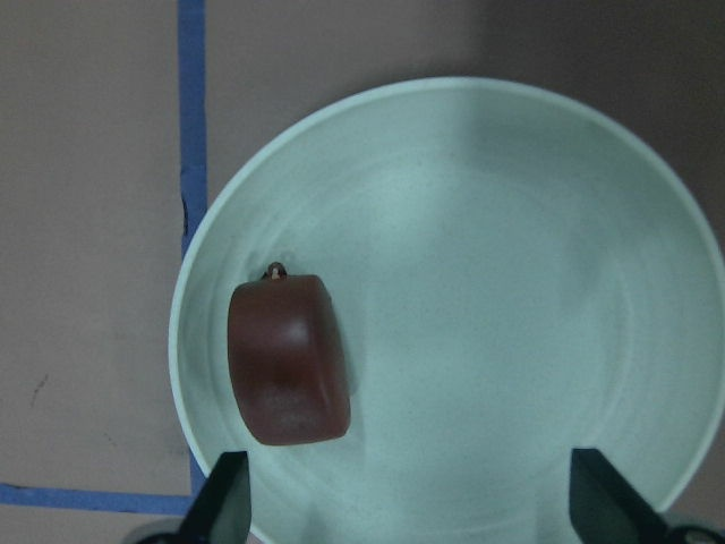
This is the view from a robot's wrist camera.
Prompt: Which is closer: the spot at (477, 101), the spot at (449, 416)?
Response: spot at (477, 101)

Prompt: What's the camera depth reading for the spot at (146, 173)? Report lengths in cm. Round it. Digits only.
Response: 20

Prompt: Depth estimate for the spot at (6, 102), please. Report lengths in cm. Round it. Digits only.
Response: 20

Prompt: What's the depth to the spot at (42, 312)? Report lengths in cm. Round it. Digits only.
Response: 21

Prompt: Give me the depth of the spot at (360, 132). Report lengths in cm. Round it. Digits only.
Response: 18

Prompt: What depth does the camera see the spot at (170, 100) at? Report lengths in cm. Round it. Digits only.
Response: 19

